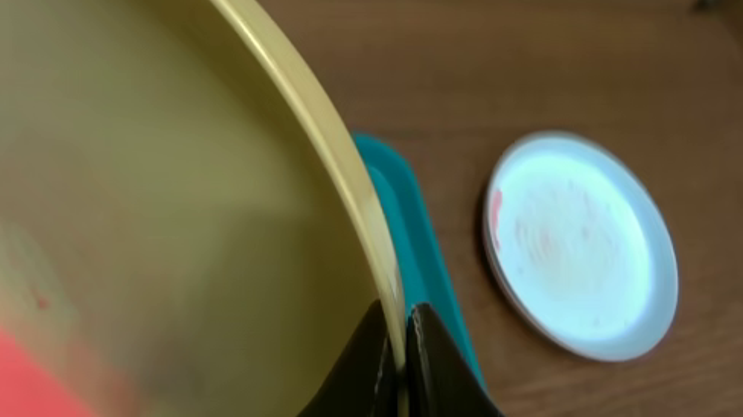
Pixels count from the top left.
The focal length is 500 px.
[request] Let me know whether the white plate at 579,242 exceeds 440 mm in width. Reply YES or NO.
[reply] NO.
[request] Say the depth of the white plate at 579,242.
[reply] 16.3 in.
